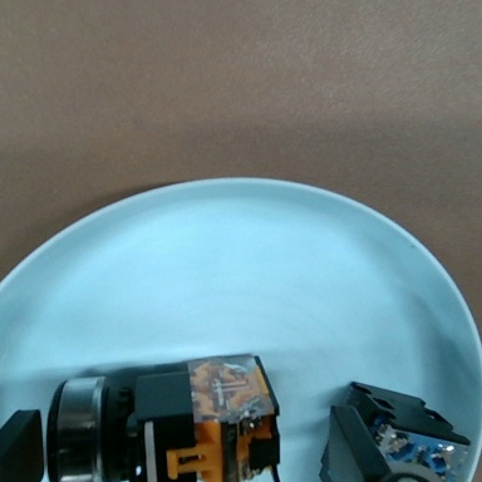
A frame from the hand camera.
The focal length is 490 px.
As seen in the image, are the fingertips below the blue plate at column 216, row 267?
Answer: Yes.
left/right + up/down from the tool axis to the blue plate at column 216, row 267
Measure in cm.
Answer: 0.9 centimetres to the right; 5.1 centimetres up.
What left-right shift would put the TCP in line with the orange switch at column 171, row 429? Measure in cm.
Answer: 0.4 centimetres to the left.
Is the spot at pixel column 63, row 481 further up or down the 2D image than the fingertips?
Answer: Down.
